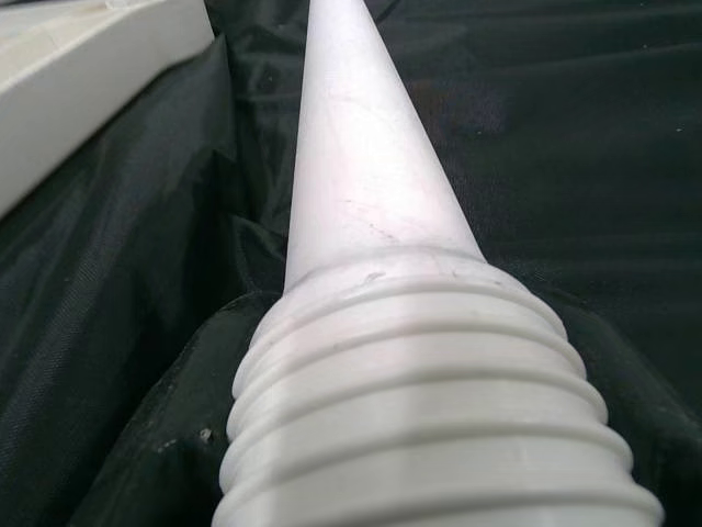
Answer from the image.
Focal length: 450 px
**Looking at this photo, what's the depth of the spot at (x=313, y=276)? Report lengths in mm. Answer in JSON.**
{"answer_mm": 70}

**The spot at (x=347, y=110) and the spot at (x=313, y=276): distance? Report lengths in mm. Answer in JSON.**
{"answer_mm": 54}

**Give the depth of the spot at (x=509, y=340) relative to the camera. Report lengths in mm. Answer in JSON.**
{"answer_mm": 61}

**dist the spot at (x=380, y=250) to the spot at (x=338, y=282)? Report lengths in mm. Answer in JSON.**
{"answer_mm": 10}

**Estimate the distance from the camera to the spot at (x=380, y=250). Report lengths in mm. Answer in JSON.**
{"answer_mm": 70}

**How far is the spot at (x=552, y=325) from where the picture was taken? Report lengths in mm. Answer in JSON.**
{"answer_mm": 66}

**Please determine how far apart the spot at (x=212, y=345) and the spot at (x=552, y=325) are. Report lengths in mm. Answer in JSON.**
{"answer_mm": 51}

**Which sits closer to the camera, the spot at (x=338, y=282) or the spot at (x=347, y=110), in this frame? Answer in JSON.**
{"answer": "spot at (x=338, y=282)"}

